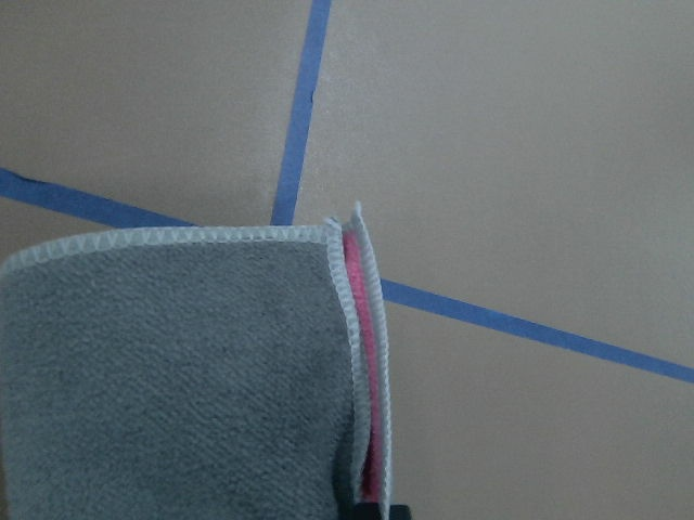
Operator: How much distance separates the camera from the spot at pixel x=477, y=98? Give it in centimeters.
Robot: 29.9 centimeters.
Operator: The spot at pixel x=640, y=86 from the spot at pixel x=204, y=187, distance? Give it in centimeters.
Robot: 34.6 centimeters.
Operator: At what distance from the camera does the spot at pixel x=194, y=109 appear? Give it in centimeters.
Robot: 21.7 centimeters.
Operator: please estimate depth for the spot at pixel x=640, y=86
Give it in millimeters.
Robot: 382 millimeters.
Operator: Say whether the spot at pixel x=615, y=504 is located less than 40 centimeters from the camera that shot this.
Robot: Yep.
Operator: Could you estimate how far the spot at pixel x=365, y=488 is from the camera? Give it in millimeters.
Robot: 180 millimeters.
